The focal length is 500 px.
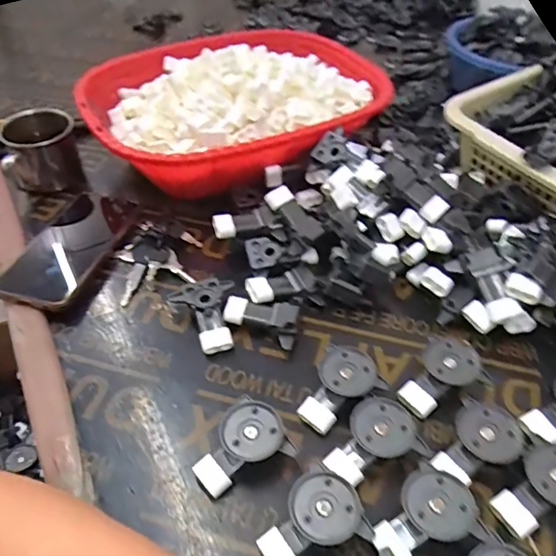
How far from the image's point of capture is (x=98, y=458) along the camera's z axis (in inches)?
14.18

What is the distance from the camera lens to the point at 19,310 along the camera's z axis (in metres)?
0.444

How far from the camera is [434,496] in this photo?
1.051ft

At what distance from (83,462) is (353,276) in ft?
0.856

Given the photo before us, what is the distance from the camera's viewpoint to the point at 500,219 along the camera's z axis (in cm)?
47.9

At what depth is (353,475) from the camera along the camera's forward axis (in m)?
0.342

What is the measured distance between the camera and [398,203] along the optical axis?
0.481m

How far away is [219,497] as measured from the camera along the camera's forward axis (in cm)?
34.4

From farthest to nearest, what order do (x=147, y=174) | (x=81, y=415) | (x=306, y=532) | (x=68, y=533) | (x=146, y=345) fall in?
1. (x=147, y=174)
2. (x=146, y=345)
3. (x=81, y=415)
4. (x=306, y=532)
5. (x=68, y=533)

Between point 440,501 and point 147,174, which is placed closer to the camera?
point 440,501

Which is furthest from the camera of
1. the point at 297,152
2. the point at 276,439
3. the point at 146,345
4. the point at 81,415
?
the point at 297,152

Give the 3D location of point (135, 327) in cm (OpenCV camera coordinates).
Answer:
(-12.7, 4.4, 44.4)

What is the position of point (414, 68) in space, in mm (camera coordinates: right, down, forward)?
(219, -336, 804)

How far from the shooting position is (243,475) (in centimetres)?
35.1

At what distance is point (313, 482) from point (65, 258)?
2.150m

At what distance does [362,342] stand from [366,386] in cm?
6.3

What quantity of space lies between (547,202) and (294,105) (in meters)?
0.274

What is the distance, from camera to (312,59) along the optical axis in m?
0.662

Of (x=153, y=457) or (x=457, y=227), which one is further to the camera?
(x=457, y=227)

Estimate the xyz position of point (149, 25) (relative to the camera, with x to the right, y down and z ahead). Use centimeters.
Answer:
(-25.6, -50.4, 99.3)

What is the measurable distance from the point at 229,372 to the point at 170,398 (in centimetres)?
5.1

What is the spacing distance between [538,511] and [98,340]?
35.7 cm

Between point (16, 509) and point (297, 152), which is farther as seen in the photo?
point (297, 152)
